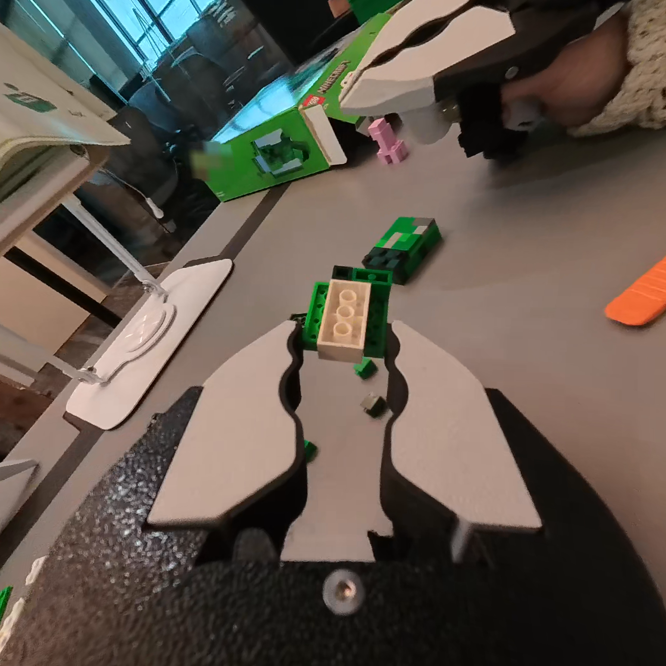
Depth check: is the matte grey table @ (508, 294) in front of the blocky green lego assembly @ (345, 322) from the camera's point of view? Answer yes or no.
no
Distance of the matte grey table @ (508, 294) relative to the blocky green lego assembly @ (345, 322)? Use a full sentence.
The direct distance between the blocky green lego assembly @ (345, 322) and the matte grey table @ (508, 294) works out to 11.3 cm.
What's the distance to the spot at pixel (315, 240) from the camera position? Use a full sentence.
From where the picture was taken, the spot at pixel (315, 240) is about 34.9 cm away.
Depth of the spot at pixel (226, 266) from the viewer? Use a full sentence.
In camera coordinates, the spot at pixel (226, 266) has a depth of 41.9 cm.
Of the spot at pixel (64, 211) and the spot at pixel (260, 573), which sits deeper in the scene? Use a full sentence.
Comparing the spot at pixel (260, 573) and the spot at pixel (64, 211), the more distant object is the spot at pixel (64, 211).
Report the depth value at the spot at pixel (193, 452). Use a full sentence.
Measured from the camera, the spot at pixel (193, 452) is 7.4 cm away.
